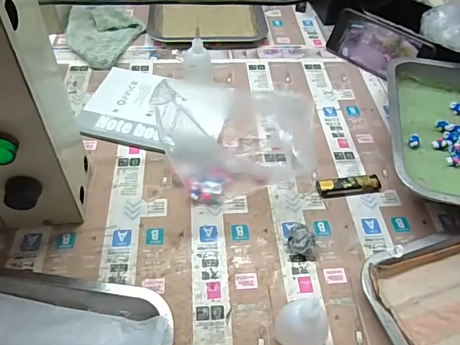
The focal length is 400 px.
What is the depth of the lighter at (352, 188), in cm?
49.6
